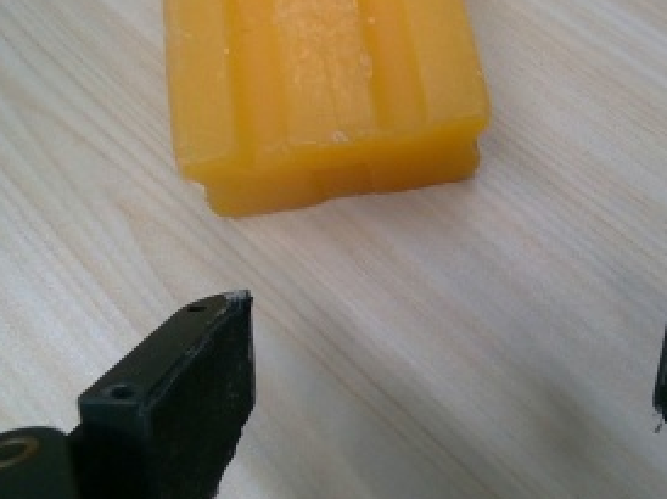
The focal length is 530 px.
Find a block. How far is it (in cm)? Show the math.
Location: (320, 86)
Edges: (169, 102), (490, 102)
Size in the image = 490 − 169 = 321 px
Real size ≈ 7.2 cm
Distance = focal length × real size ÷ size in the image = 530 × 7.2 ÷ 321 = 11.9 cm
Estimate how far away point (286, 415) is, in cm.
12.9
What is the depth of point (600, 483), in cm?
12.4
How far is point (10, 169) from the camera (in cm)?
14.8
